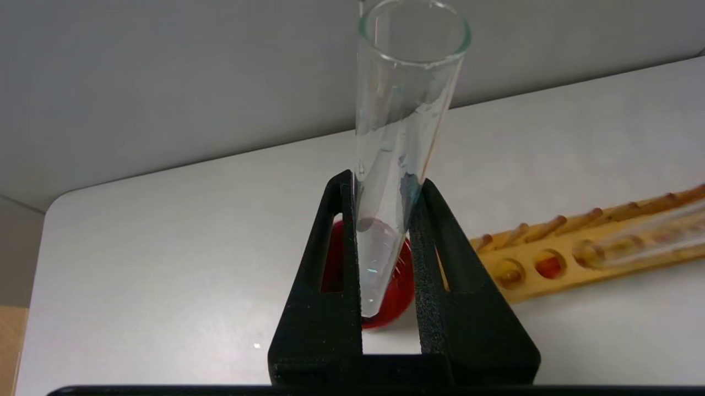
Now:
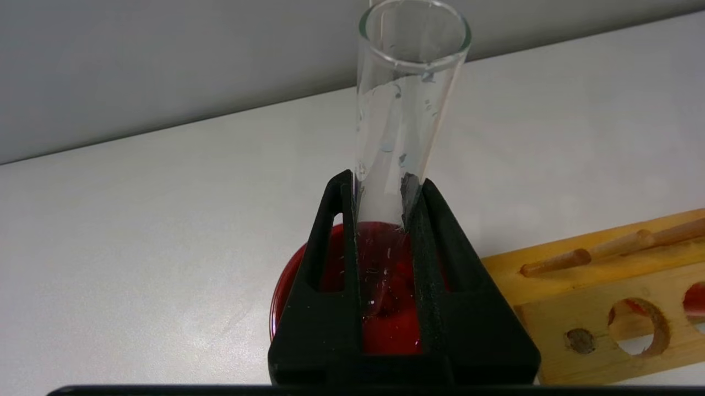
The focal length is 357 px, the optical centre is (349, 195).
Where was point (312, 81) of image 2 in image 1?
[325, 126]
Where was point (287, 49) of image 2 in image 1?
[309, 107]
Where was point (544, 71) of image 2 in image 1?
[488, 119]
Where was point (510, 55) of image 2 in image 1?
[465, 108]
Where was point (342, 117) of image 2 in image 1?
[346, 152]
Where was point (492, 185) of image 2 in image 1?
[449, 199]
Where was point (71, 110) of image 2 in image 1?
[160, 146]
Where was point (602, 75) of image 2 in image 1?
[528, 123]
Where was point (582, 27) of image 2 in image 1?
[516, 88]
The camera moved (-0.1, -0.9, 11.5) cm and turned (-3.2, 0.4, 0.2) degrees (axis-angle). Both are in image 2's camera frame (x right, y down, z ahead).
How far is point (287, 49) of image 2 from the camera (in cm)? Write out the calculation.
In image 1: (309, 107)
Lens distortion: small
With the camera's turn undone = (309, 107) rotated by (3.2, -0.4, -0.2) degrees = (305, 86)
Disparity in y = 86 − 49 = 37 px
Pixels from centre = 86 − 195 = -109 px
Depth = (focal length × move down − pixels from centre × move ahead) ÷ disparity = (357 × (-0.9) − (-109) × 11.5) ÷ 37 = (-321.3 − (-1253.5)) ÷ 37 = 932.2 ÷ 37 = 25.2 cm
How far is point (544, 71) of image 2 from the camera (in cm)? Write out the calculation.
In image 1: (488, 119)
Lens distortion: small
With the camera's turn undone = (488, 119) rotated by (3.2, -0.4, -0.2) degrees = (487, 98)
Disparity in x = 487 − 544 = -57 px
Pixels from centre = 487 − 349 = 138 px
Depth = (focal length × move right − pixels from centre × move ahead) ÷ disparity = (357 × (-0.1) − 138 × 11.5) ÷ (-57) = (-35.7 − 1587) ÷ (-57) = -1622.7 ÷ (-57) = 28.5 cm
